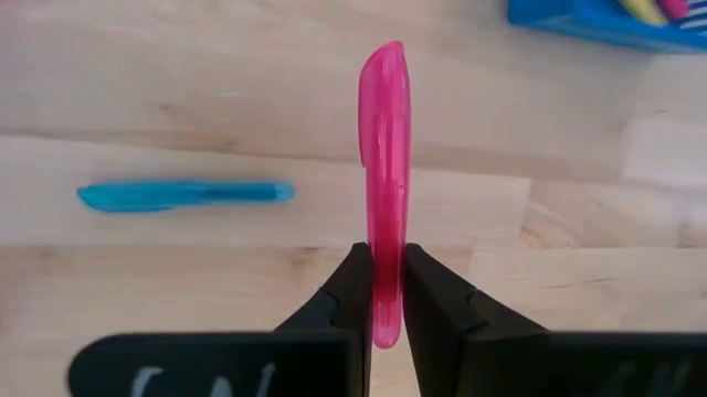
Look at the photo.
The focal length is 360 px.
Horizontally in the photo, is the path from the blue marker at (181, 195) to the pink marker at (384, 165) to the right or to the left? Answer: right
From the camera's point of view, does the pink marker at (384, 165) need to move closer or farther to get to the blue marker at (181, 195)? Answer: farther
